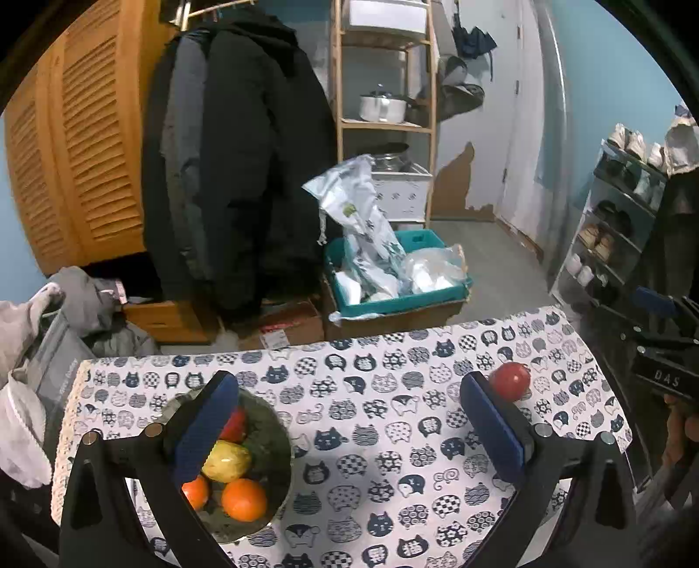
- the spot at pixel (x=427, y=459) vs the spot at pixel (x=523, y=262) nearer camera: spot at pixel (x=427, y=459)
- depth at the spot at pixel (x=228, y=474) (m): 0.26
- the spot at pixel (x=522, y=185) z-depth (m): 1.47
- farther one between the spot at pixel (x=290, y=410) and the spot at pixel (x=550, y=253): spot at pixel (x=550, y=253)
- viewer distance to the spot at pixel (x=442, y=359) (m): 0.45
